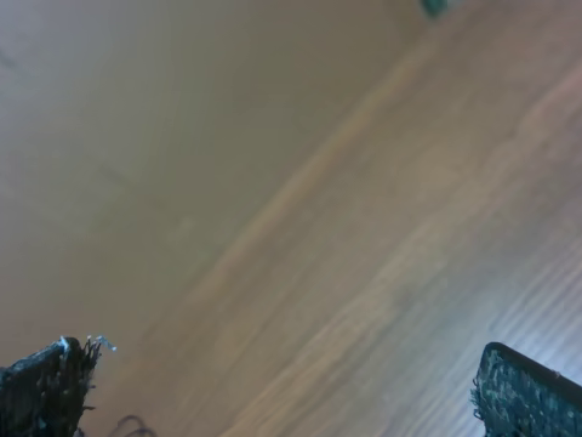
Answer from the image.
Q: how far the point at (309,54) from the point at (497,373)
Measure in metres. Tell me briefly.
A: About 0.785 meters apart.
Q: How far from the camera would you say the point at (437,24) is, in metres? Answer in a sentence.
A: It's about 0.825 meters away.
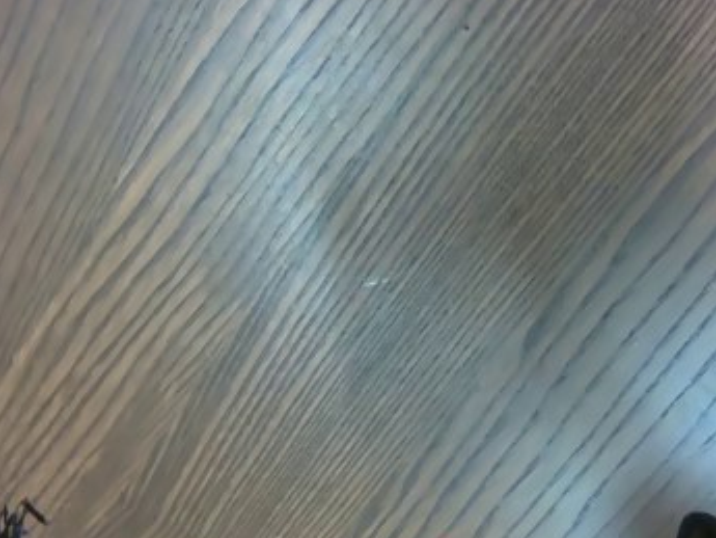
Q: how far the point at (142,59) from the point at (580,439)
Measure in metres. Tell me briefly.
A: About 0.228 meters apart.
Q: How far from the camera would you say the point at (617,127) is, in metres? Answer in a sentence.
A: It's about 0.245 meters away.
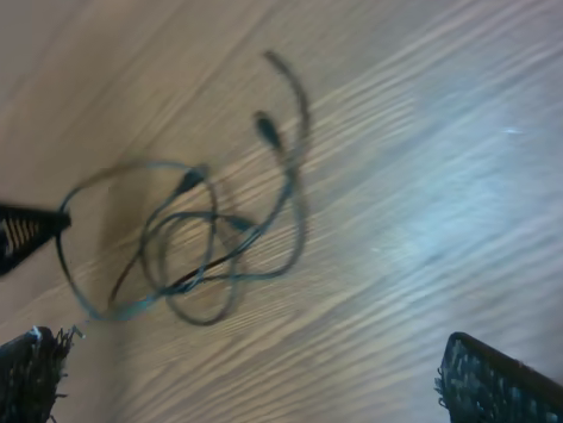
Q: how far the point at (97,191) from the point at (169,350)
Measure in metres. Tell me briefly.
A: About 0.241 meters apart.
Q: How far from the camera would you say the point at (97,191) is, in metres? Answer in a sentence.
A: It's about 0.513 meters away.
